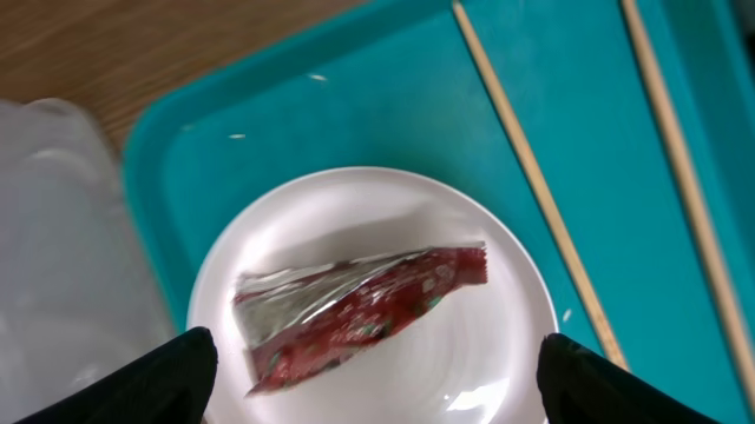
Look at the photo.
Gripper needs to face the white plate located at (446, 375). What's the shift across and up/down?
Right by 4cm / down by 10cm
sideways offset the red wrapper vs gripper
Left by 3cm
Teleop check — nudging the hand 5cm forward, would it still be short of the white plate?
Yes
